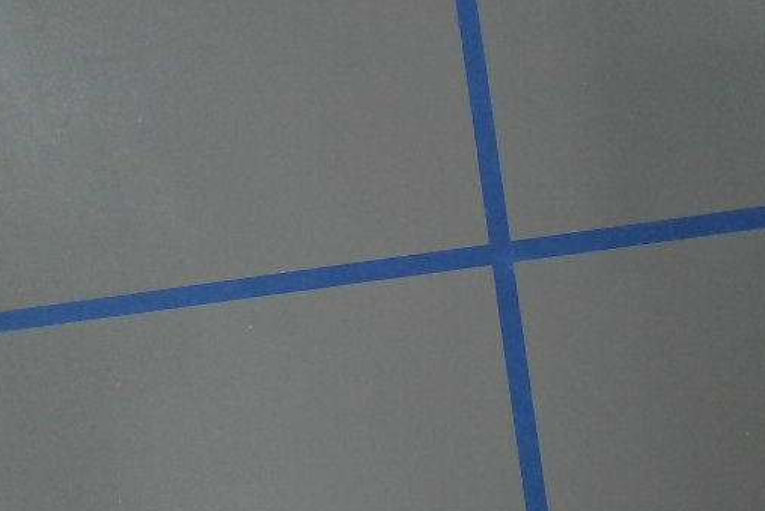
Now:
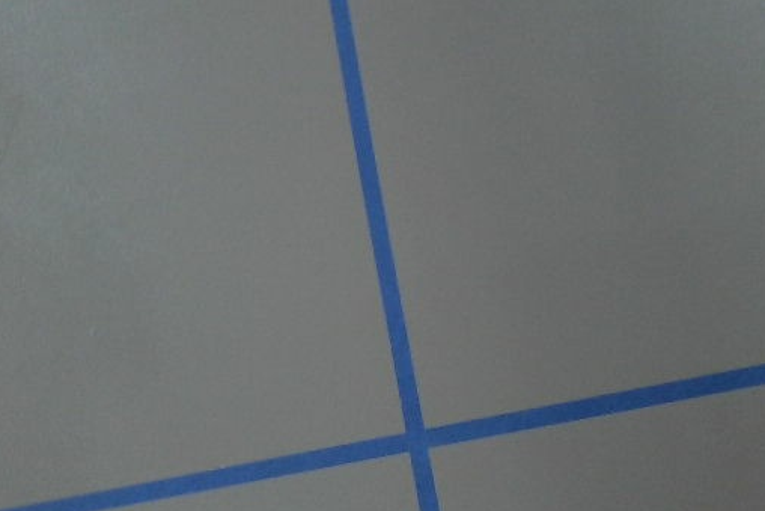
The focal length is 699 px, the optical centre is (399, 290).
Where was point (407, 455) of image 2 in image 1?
[490, 268]
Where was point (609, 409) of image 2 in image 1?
[718, 228]
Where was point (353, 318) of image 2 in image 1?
[437, 115]
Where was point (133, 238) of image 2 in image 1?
[194, 15]
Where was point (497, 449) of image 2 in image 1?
[590, 267]
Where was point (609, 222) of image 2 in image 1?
[735, 21]
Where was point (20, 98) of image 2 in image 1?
out of view
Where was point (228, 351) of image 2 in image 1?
[295, 145]
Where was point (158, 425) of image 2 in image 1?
[215, 222]
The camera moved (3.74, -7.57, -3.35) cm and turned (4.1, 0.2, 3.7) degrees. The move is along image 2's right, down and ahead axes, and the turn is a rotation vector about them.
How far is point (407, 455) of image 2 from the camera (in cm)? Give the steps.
In image 1: (490, 268)
Lens distortion: small
Corrected for the turn = (490, 268) rotated by (-4.1, -0.2, -3.7) degrees = (488, 312)
Parallax in y = 312 - 455 = -143 px
Pixels from centre = 312 - 290 = 22 px
Depth = (focal length * move down - pixels from centre * move ahead) / parallax = (699 * (-7.57) - 22 * (-3.35)) / (-143) = (-5291.43 - (-73.7)) / (-143) = -5217.73 / (-143) = 36.5 cm
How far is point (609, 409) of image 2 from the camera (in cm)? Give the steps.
In image 1: (718, 228)
Lens distortion: small
Corrected for the turn = (718, 228) rotated by (-4.1, -0.2, -3.7) degrees = (711, 258)
Parallax in y = 258 - 409 = -151 px
Pixels from centre = 258 - 290 = -32 px
Depth = (focal length * move down - pixels from centre * move ahead) / parallax = (699 * (-7.57) - (-32) * (-3.35)) / (-151) = (-5291.43 - 107.2) / (-151) = -5398.63 / (-151) = 35.8 cm
